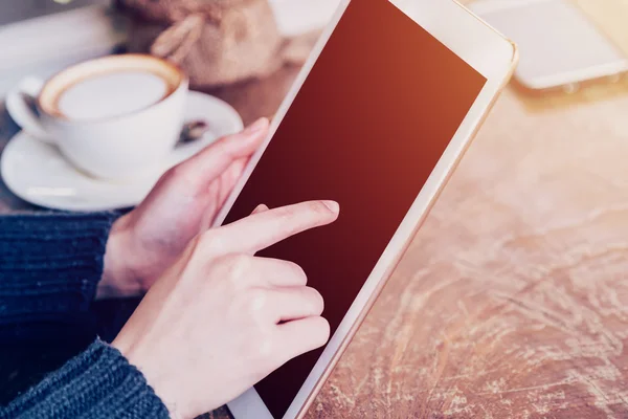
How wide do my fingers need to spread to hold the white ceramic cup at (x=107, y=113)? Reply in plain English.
Something like 7.9 centimetres.
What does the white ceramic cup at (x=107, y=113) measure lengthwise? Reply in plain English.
close to 11.3 centimetres
